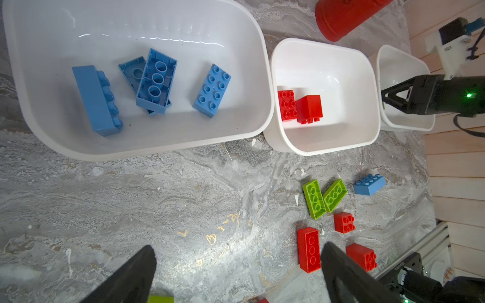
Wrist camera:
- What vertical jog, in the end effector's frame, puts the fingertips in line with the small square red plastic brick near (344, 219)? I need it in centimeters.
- 16.9 cm down
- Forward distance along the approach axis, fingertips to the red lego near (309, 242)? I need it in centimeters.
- about 13.4 cm
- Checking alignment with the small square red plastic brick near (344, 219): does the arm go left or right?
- right
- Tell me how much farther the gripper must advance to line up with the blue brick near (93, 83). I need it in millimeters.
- about 126 mm
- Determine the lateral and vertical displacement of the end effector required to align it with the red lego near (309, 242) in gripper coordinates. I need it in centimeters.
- 12.2 cm right and 16.9 cm down
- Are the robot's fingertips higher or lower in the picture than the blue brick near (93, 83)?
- lower
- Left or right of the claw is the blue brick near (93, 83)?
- left
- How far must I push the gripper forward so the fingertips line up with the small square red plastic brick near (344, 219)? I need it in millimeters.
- about 183 mm
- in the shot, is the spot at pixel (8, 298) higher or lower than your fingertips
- lower
